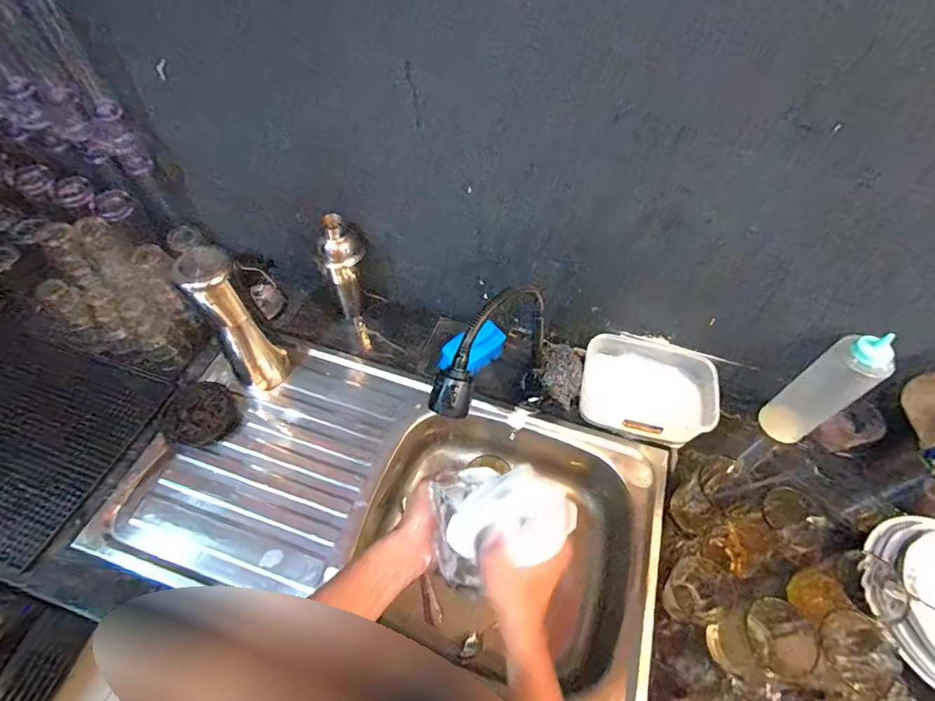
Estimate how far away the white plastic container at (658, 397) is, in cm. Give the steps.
Opposite edges: (579, 391), (719, 390)
Real size ≈ 22.3 cm
Size in pixels = √((719 − 579)² + (391 − 390)²) = 140 px
Focal length ≈ 480 px
Depth = focal length × real size ÷ size in pixels = 480 × 22.3 ÷ 140 = 76.5 cm
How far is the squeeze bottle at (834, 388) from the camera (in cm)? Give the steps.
Opposite edges: (762, 431), (895, 334)
Real size ≈ 23.5 cm
Size in pixels = √((895 − 762)² + (431 − 334)²) = 165 px
Depth = focal length × real size ÷ size in pixels = 480 × 23.5 ÷ 165 = 68.4 cm
